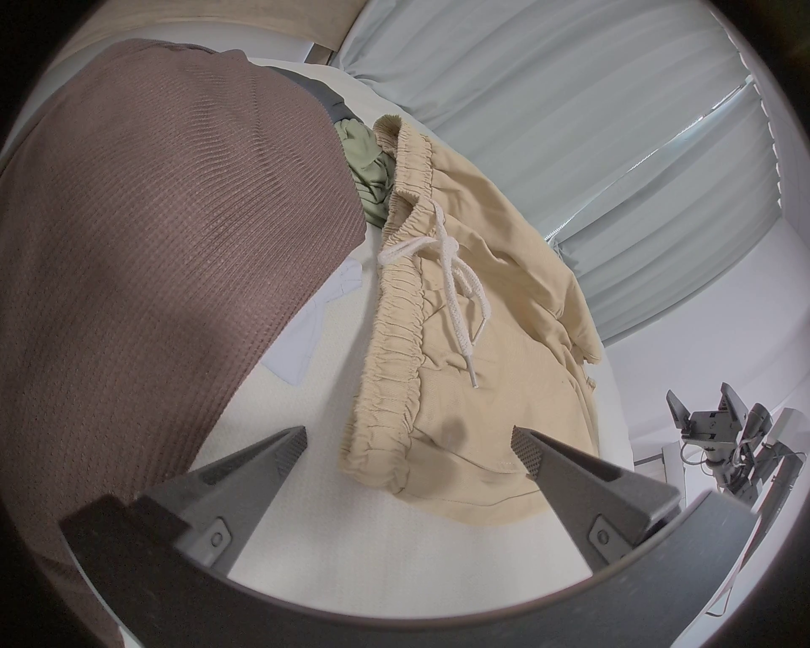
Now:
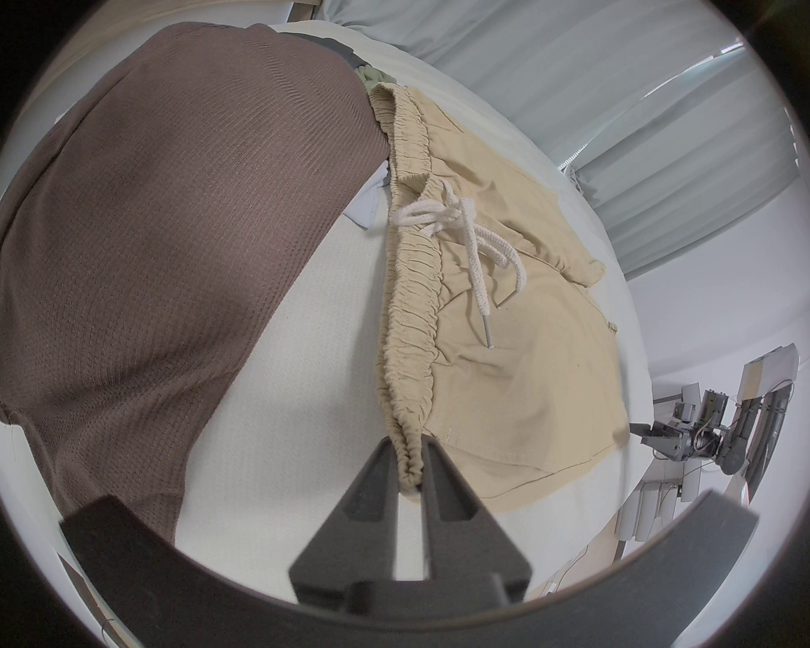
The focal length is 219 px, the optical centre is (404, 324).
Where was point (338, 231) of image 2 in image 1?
[244, 398]
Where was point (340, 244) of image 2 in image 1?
[242, 425]
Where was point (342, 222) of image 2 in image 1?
[252, 379]
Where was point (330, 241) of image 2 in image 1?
[229, 418]
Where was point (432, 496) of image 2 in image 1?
on the gripper
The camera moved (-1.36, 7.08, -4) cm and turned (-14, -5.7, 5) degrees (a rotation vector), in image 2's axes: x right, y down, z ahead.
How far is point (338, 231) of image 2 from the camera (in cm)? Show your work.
Match in image 1: (244, 398)
Lens distortion: too large to triangulate
Depth ≈ 12.2 cm
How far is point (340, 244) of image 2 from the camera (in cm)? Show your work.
Match in image 1: (242, 425)
Lens distortion: too large to triangulate
Depth ≈ 11.9 cm
